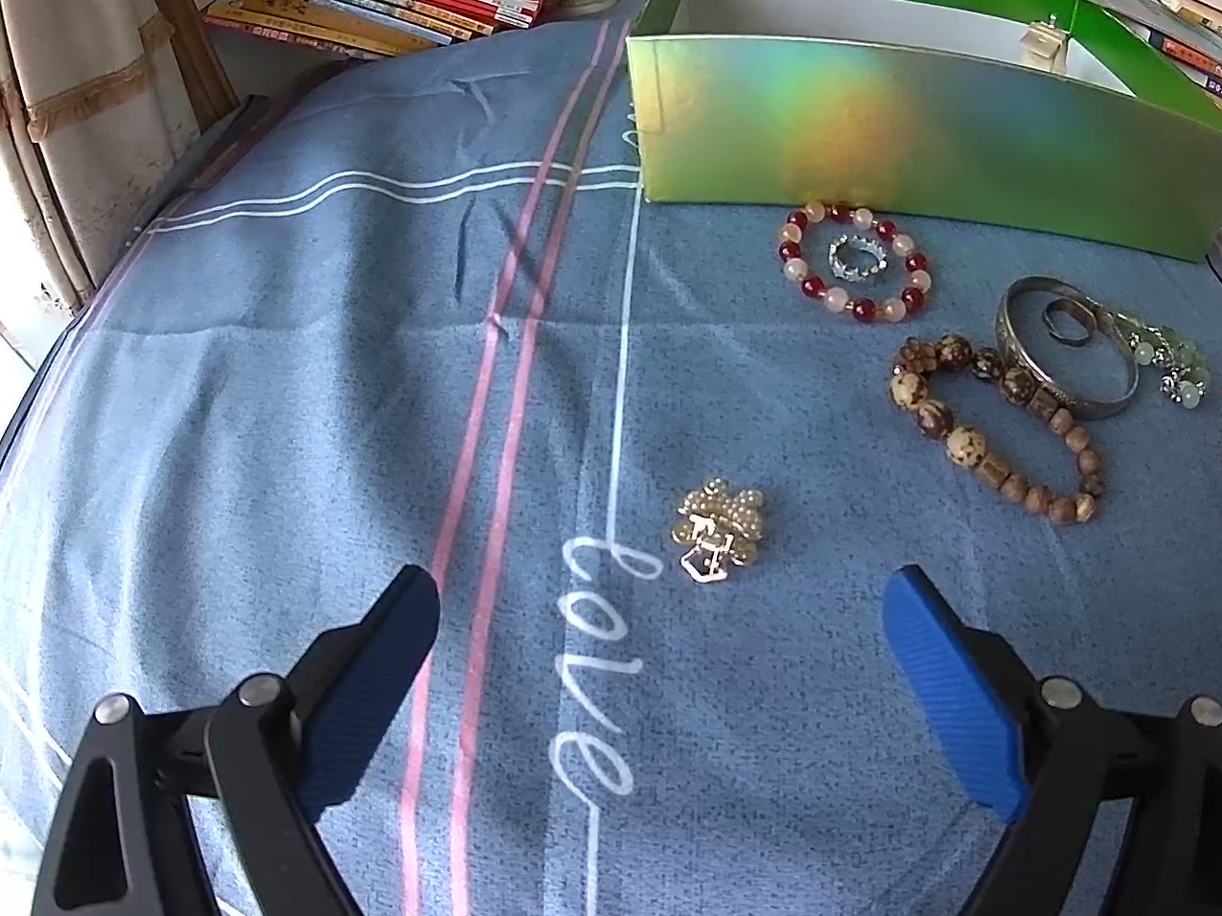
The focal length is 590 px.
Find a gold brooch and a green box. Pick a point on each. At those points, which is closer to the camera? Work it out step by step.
Gold brooch: pixel (719, 527), depth ≈ 13.6 cm
Green box: pixel (741, 116), depth ≈ 18.8 cm
Comparison: 13.6 < 18.8
Answer: gold brooch
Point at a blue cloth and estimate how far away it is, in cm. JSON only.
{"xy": [719, 835], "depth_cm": 10.3}
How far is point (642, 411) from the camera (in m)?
0.171
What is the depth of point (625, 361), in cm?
18.2
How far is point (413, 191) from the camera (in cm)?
25.8
